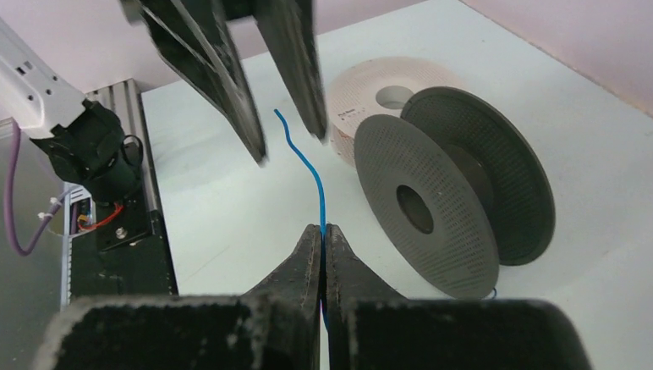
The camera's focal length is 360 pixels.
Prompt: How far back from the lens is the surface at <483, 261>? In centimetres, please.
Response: 28.5 cm

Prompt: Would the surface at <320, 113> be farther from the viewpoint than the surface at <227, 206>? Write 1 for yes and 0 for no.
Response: 0

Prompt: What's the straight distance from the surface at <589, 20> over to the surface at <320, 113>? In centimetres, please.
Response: 66.0 cm

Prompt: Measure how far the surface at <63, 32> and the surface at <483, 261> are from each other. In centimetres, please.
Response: 76.2 cm

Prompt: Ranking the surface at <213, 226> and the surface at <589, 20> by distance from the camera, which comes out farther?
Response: The surface at <589, 20>

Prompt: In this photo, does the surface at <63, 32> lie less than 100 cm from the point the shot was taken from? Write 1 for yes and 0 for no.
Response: 1

